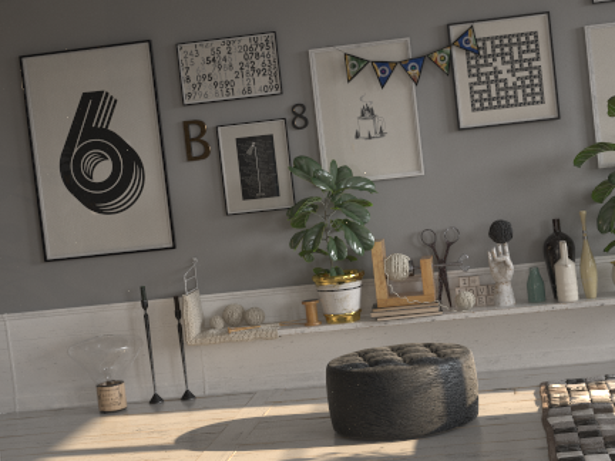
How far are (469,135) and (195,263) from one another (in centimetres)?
177

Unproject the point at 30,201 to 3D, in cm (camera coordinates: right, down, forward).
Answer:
(-166, -18, 759)

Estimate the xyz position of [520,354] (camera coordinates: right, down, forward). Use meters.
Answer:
(1.22, 0.71, 7.21)

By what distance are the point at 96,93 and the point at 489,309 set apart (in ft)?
8.60

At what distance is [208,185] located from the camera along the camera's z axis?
24.3 feet

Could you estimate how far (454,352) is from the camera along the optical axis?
238 inches

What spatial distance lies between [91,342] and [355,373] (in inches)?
77.9

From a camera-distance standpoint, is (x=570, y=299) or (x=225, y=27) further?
(x=225, y=27)

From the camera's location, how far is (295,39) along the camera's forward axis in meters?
7.27

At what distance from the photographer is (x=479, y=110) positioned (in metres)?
7.12

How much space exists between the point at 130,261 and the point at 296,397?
1324 millimetres

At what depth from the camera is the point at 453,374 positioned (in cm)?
586

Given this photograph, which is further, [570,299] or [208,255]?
[208,255]

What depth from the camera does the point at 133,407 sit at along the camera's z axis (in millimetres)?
7382

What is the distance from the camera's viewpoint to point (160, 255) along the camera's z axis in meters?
7.49

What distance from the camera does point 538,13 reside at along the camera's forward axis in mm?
7016

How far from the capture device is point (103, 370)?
23.6ft

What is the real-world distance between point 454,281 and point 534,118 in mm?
1032

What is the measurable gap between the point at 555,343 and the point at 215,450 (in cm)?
221

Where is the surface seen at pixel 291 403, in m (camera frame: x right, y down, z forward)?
(-0.09, 0.96, 6.98)
